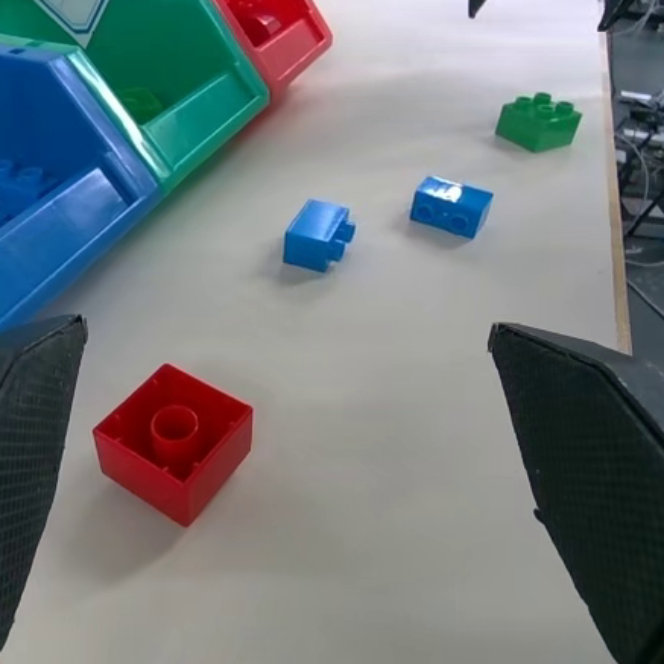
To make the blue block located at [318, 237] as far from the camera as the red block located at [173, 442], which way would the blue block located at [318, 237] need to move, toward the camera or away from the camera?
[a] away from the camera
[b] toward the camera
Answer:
[b] toward the camera
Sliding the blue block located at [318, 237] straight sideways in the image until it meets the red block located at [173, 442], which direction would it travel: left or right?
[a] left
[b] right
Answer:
[a] left
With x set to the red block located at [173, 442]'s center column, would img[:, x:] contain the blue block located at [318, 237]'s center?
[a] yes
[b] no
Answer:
[a] yes
